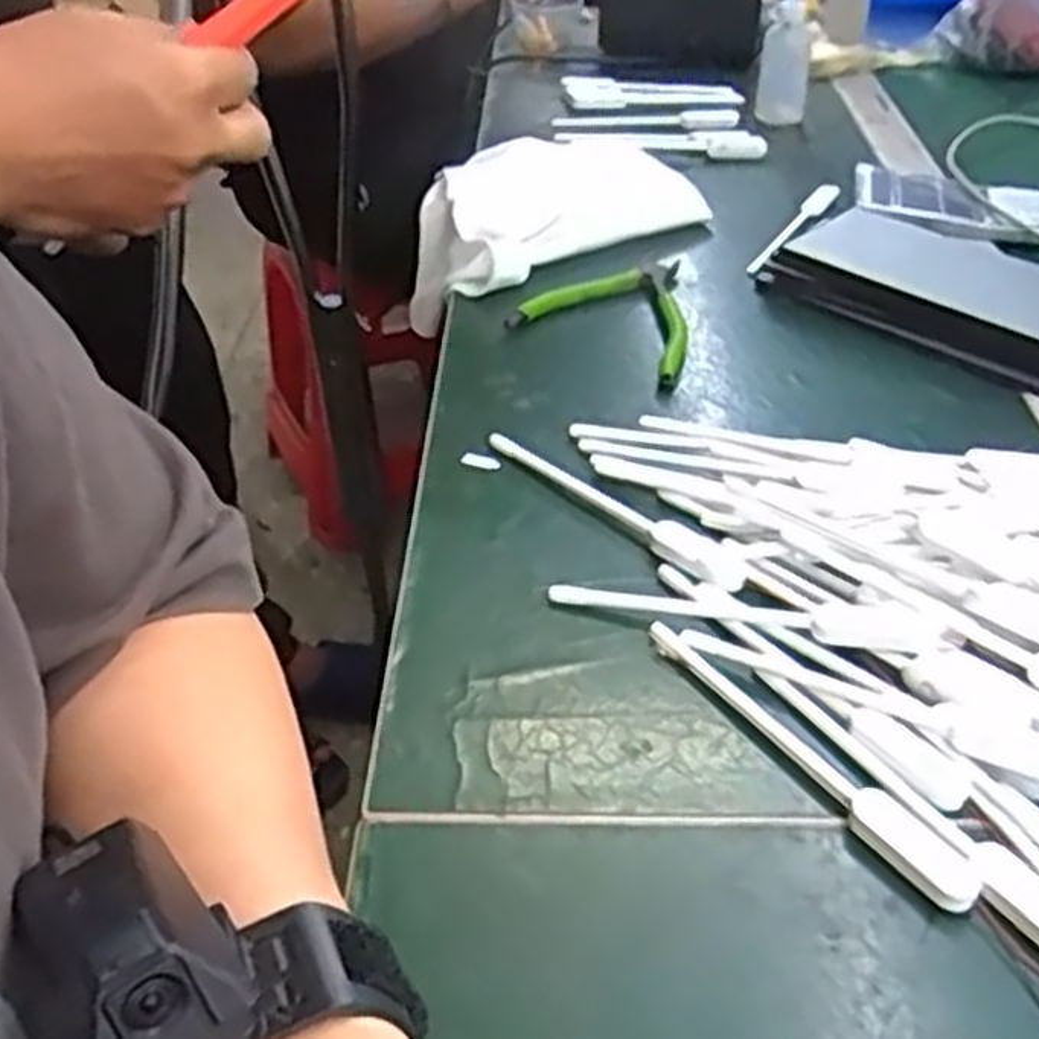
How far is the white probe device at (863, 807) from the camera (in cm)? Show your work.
Endpoints: (648, 634), (976, 901)
True size ≈ 14.3 cm
Size in pixels = √((976 − 648)² + (901 − 634)²) = 423 px
Focal length ≈ 1110 px
Distance = focal length × true size ÷ size in pixels = 1110 × 14.3 ÷ 423 = 37.5 cm
